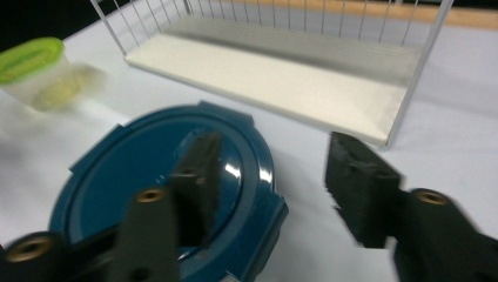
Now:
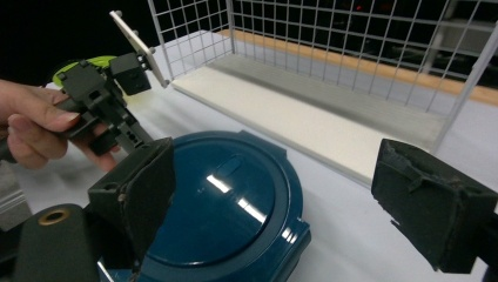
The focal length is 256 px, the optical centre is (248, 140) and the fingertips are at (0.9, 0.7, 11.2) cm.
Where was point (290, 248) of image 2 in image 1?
[268, 223]
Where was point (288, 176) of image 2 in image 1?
[255, 146]
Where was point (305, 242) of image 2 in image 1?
[283, 215]
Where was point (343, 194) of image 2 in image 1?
[322, 150]
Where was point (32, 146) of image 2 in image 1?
out of view
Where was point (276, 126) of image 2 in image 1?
[243, 88]
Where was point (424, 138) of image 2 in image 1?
[401, 75]
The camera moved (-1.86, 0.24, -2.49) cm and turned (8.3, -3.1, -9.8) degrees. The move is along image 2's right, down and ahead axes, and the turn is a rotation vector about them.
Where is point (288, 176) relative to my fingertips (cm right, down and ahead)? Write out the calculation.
Same point in image 1: (255, 146)
Lens distortion: small
With the camera's turn undone = (255, 146) rotated by (-8.3, 3.1, 9.8) degrees = (265, 186)
Disparity in x = 265 - 288 = -23 px
Pixels from centre = 265 - 248 = 17 px
Depth = (focal length · move right - pixels from centre · move ahead) / disparity = (256 · (-1.86) - 17 · (-2.49)) / (-23) = (-476.16 - (-42.33)) / (-23) = -433.83 / (-23) = 18.9 cm
Right of the camera = (x - centre x) · depth / focal length = (288 - 248) · 18.9 / 256 = 3.0 cm
Down from the camera = (y - centre y) · depth / focal length = (176 - 140) · 18.9 / 256 = 2.7 cm
From the fingertips = (right, down, depth) - fingertips = (3.0, 2.7, 18.9) - (0.9, 0.7, 11.2) = (2.1, 2.0, 7.7) cm
Between the fingers? no
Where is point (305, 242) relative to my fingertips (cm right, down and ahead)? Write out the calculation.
Same point in image 1: (283, 215)
Lens distortion: small
With the camera's turn undone = (283, 215) rotated by (-8.3, 3.1, 9.8) degrees = (282, 265)
Disparity in x = 282 - 305 = -23 px
Pixels from centre = 282 - 248 = 34 px
Depth = (focal length · move right - pixels from centre · move ahead) / disparity = (256 · (-1.86) - 34 · (-2.49)) / (-23) = (-476.16 - (-84.66)) / (-23) = -391.5 / (-23) = 17.0 cm
Right of the camera = (x - centre x) · depth / focal length = (305 - 248) · 17.0 / 256 = 3.8 cm
Down from the camera = (y - centre y) · depth / focal length = (242 - 140) · 17.0 / 256 = 6.8 cm
From the fingertips = (right, down, depth) - fingertips = (3.8, 6.8, 17.0) - (0.9, 0.7, 11.2) = (2.9, 6.1, 5.8) cm
Between the fingers? no
